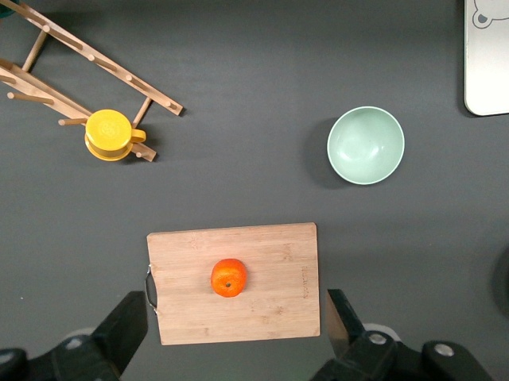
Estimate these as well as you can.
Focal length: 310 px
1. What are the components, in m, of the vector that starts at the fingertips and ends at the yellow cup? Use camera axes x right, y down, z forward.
(-0.218, -0.155, 0.314)
